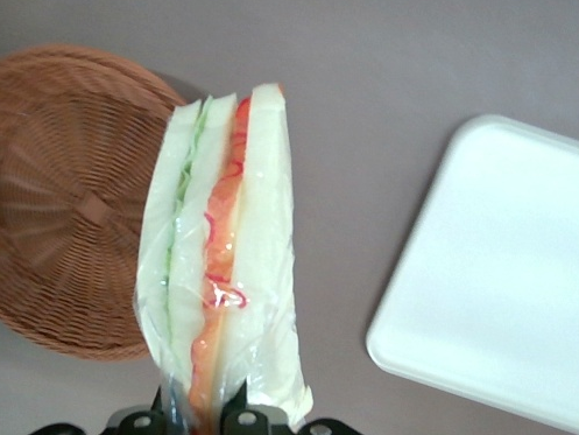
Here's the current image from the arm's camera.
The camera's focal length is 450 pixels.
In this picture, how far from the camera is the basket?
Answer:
17.2 in
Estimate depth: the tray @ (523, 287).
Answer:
17.6 in
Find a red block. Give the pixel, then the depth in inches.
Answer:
not in this picture
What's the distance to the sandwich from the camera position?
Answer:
5.4 in
